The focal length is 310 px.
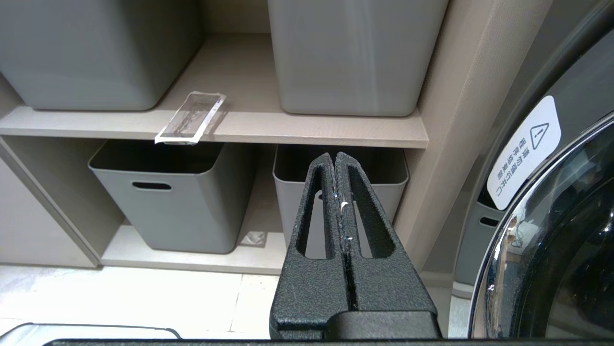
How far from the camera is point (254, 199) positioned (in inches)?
35.35

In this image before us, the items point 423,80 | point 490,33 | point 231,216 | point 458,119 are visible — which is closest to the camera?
point 490,33

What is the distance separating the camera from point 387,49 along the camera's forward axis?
0.418 meters

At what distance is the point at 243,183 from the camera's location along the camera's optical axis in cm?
81.6

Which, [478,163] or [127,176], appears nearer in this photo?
[478,163]

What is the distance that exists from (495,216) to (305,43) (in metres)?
0.316

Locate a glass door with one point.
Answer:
(551,231)

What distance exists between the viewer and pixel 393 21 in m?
0.389

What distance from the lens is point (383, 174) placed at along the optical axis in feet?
2.214

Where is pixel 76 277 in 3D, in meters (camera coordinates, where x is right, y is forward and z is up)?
(-0.587, 0.772, -0.257)

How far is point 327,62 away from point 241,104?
0.610ft

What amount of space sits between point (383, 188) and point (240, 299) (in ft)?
1.453

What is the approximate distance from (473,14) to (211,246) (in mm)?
690

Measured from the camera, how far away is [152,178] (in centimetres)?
58.3

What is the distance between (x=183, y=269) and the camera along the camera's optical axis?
78.3cm

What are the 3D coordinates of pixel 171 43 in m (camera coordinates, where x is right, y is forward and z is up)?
(-0.253, 0.564, 0.243)

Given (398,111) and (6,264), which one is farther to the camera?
(6,264)

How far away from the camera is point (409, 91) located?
46.5 cm
